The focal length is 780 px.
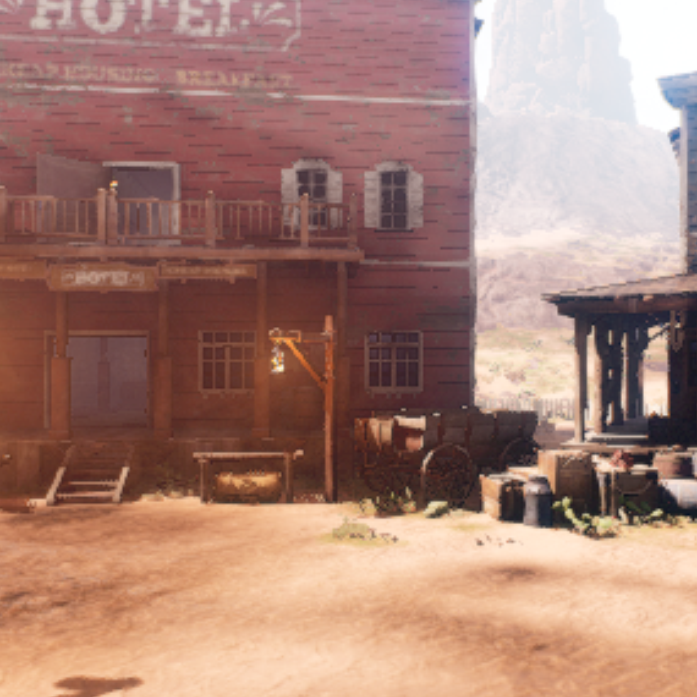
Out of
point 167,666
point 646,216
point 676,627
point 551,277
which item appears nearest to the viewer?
point 167,666

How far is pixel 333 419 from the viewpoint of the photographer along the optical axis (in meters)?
14.3

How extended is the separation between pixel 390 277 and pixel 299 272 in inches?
87.1

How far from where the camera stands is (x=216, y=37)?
761 inches

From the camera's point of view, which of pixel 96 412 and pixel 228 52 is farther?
pixel 96 412

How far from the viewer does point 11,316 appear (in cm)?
1900

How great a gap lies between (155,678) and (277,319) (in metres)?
13.3

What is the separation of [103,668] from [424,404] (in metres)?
13.4

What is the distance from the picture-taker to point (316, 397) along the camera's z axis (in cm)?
1788

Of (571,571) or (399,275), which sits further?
(399,275)

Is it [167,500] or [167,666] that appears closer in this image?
[167,666]

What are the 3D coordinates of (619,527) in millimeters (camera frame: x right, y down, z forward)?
(4091, 2682, 11384)

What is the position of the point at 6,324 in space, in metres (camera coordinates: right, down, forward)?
(-7.92, -0.55, 18.99)

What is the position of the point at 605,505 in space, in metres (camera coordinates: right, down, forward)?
(4.04, 2.45, 11.90)

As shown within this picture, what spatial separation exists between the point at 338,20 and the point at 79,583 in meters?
15.1

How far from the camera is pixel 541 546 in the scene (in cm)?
1050

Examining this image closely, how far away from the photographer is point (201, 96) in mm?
19267

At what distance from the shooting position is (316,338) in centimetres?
1393

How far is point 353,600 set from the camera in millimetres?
8224

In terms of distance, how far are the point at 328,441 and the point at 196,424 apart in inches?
230

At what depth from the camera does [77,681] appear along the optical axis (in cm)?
627

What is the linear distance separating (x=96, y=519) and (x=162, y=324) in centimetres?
476

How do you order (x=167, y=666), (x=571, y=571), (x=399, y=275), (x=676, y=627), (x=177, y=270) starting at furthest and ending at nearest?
(x=399, y=275)
(x=177, y=270)
(x=571, y=571)
(x=676, y=627)
(x=167, y=666)
